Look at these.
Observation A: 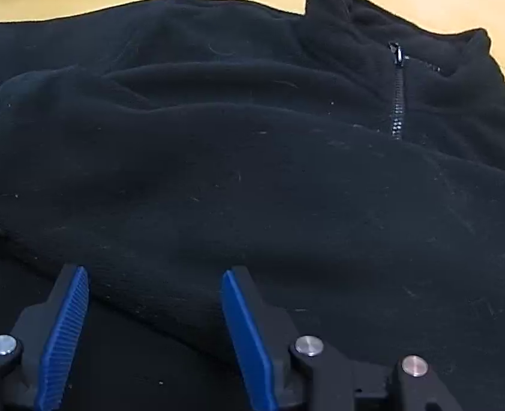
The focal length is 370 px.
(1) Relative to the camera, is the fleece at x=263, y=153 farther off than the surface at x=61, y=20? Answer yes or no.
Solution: No.
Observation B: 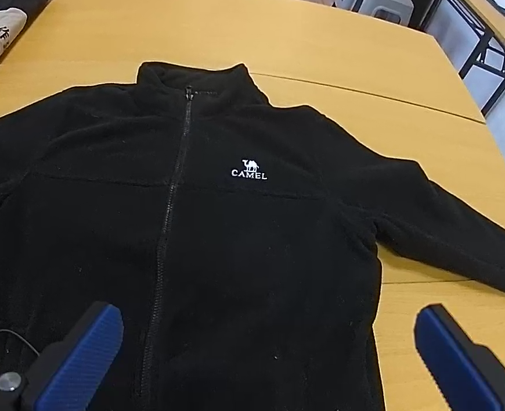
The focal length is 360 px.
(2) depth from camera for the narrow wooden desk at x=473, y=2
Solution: Around 150.7 centimeters.
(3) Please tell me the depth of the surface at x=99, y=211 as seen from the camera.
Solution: Around 44.1 centimeters.
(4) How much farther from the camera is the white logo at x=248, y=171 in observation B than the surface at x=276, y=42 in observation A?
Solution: 23.8 centimeters.
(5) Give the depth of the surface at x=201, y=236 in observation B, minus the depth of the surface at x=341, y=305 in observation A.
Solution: 28.0 centimeters.
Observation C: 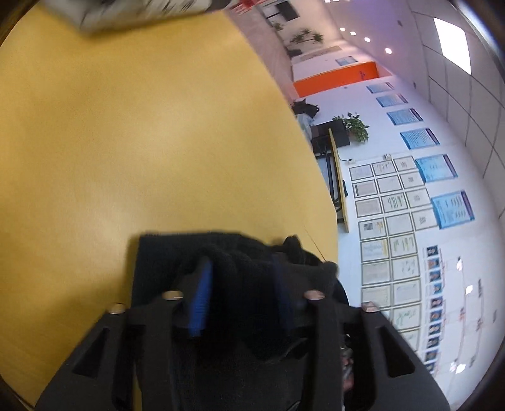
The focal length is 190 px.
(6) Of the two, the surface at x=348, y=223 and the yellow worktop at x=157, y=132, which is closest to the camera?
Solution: The yellow worktop at x=157, y=132.
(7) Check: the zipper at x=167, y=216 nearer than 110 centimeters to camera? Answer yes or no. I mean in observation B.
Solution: Yes.
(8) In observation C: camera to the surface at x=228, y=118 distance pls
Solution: Around 26.6 centimeters.
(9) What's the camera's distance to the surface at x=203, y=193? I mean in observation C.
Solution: Around 20.4 centimeters.
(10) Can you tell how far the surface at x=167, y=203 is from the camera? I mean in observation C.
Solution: Around 16.3 centimeters.
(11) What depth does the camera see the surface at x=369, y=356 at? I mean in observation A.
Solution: Around 15.7 centimeters.
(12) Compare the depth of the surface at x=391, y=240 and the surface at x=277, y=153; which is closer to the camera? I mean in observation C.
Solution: The surface at x=277, y=153.
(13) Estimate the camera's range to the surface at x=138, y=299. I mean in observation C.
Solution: Around 11.3 centimeters.
